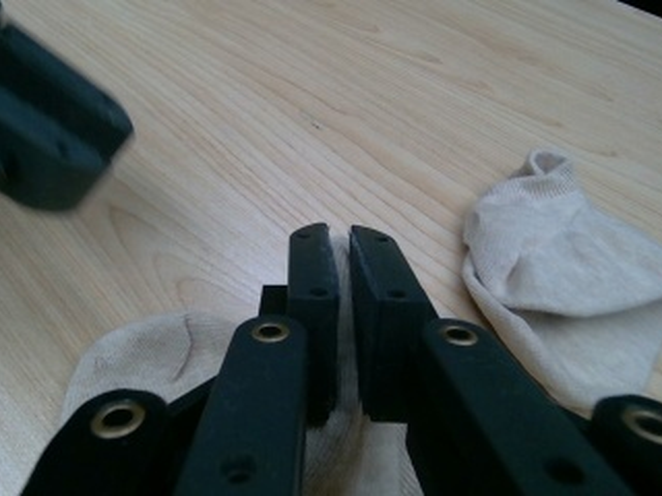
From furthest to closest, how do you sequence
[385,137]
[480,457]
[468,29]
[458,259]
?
[468,29]
[385,137]
[458,259]
[480,457]

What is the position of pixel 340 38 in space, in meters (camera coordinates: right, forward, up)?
(0.006, 0.294, 0.137)

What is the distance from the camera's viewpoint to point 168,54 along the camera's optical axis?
253 mm

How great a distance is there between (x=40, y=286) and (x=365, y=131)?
0.16 m

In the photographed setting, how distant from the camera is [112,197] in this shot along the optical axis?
0.589 ft

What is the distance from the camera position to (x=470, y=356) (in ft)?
0.21

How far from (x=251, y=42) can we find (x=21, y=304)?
0.668 feet

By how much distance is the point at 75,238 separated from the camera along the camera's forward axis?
0.16m

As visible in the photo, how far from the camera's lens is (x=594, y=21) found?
0.38m

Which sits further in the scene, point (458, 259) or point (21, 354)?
point (458, 259)

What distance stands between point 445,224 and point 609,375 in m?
0.08

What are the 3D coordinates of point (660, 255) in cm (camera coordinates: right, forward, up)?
(12.1, 17.3, -0.3)

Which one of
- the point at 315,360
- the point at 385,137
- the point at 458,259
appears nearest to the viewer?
the point at 315,360

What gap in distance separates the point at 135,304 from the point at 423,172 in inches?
5.62

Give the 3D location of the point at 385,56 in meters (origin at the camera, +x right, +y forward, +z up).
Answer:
(0.034, 0.287, 0.121)

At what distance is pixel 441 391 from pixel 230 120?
0.19 m

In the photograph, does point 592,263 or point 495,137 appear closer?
point 592,263

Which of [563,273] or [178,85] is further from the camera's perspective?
[178,85]

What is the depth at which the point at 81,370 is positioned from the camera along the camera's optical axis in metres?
0.13

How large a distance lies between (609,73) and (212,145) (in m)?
0.28

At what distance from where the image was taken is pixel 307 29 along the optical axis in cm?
29.5

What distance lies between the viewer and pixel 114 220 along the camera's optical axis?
0.17 meters

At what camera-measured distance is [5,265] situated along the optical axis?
152 millimetres
